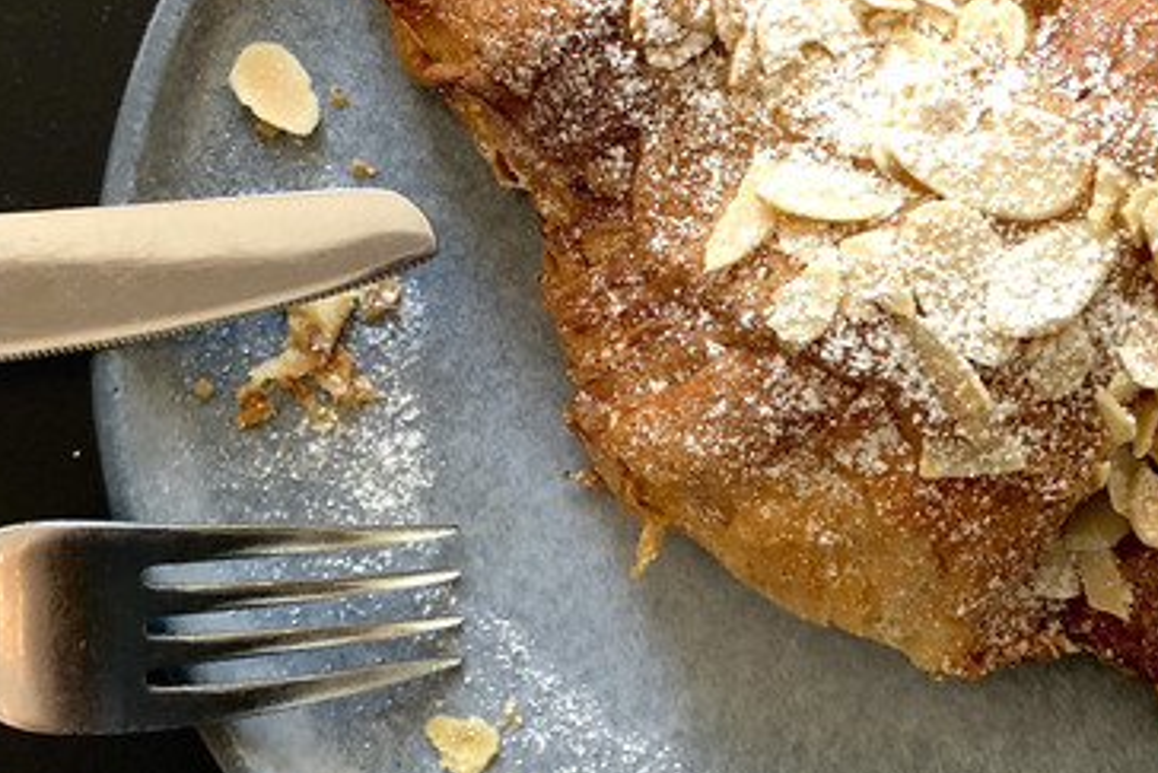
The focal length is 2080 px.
approx. length of the flaked almond near x=994, y=157 - 2.4 centimeters
the fork tine near x=281, y=640 width estimate - 0.3 centimeters
the flaked almond near x=994, y=157 breadth - 1.2 centimeters
